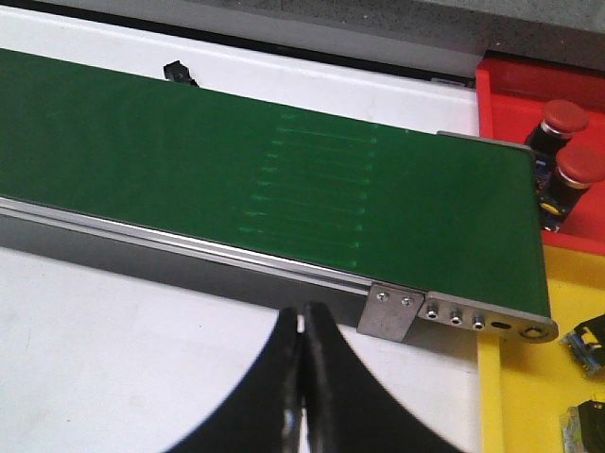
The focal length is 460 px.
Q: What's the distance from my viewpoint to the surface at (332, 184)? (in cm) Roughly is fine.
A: Looks like 34 cm.
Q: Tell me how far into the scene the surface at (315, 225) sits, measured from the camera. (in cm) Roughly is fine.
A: 31 cm from the camera.
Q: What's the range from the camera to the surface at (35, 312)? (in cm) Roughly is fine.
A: Maybe 34 cm.
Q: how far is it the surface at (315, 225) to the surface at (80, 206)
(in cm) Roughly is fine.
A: About 16 cm, straight-line.
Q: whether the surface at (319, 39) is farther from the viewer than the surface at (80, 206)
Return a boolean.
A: true
